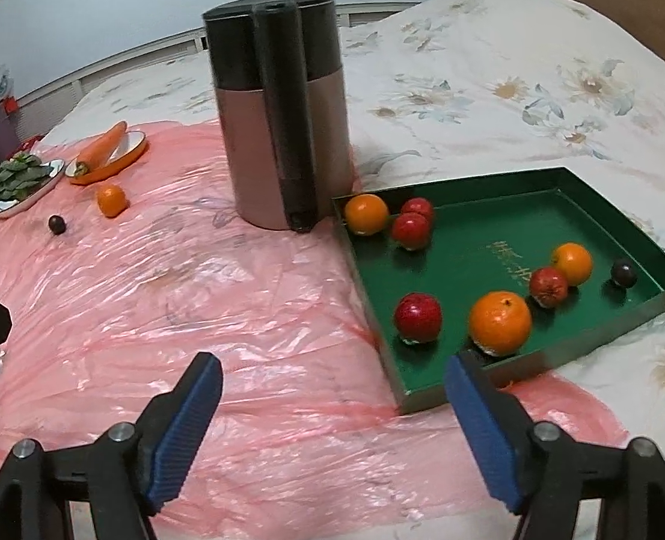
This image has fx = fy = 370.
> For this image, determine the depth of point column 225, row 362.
0.241 m
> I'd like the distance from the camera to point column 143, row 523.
0.049 m
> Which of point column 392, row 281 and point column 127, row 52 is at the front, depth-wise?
Point column 392, row 281
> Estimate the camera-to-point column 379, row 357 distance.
0.242 m
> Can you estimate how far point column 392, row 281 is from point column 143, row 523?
0.269 m
